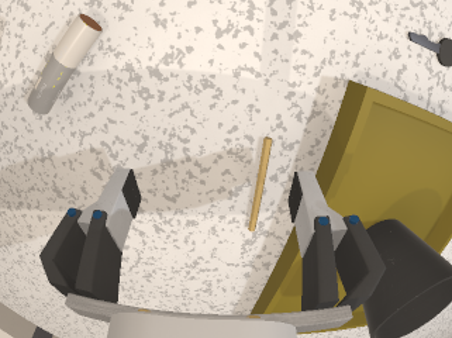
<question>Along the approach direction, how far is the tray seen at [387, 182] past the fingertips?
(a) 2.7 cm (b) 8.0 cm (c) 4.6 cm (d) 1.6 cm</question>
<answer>a</answer>
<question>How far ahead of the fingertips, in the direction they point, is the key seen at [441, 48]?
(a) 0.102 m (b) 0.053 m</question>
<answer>b</answer>
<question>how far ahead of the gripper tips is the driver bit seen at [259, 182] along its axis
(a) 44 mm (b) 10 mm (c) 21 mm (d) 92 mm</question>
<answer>c</answer>
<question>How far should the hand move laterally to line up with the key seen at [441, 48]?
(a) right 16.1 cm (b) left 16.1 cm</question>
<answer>a</answer>
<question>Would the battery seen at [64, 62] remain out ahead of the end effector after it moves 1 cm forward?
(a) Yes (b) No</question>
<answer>a</answer>
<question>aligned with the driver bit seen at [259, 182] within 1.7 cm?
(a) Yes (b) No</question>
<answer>b</answer>
